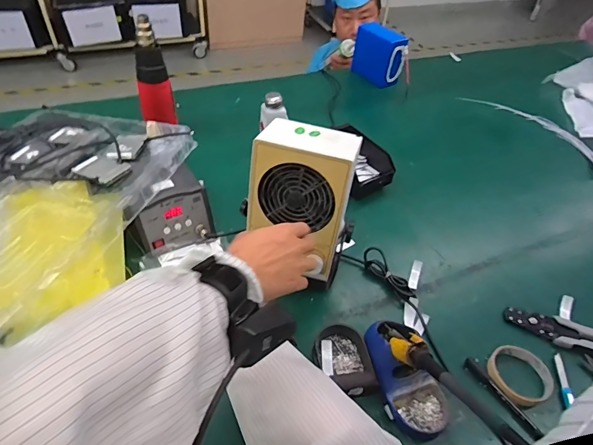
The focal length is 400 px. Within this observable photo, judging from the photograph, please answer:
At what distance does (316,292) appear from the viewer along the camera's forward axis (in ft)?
2.16

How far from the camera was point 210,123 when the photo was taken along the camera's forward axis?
1.10 metres

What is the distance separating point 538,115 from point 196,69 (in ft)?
7.20

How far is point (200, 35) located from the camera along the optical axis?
2.56 meters

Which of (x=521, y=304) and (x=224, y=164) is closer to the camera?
(x=521, y=304)

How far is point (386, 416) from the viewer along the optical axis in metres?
0.52

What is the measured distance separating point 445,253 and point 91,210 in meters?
0.61

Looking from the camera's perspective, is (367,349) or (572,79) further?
(572,79)

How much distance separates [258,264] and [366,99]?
83.5 centimetres

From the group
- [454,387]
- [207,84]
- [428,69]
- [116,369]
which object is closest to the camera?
[116,369]

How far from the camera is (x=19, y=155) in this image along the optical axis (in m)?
0.70

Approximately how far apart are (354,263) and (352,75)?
0.74m

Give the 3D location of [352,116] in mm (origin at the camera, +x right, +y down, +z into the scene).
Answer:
(148, -282, 1065)

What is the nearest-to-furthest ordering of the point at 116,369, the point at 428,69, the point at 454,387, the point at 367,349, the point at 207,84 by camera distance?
the point at 116,369, the point at 454,387, the point at 367,349, the point at 428,69, the point at 207,84

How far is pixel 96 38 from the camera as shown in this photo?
7.508ft

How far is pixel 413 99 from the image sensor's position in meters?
1.11

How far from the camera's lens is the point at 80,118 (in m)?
0.79

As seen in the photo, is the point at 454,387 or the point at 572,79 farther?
the point at 572,79

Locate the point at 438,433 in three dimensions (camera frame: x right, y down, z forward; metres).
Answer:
(0.182, 0.269, 0.513)

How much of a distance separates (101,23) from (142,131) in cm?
194.1

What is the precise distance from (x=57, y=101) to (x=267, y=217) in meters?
2.14

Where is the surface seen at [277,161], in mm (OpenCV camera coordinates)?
(-26, -84, 544)

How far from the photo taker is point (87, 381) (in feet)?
0.60
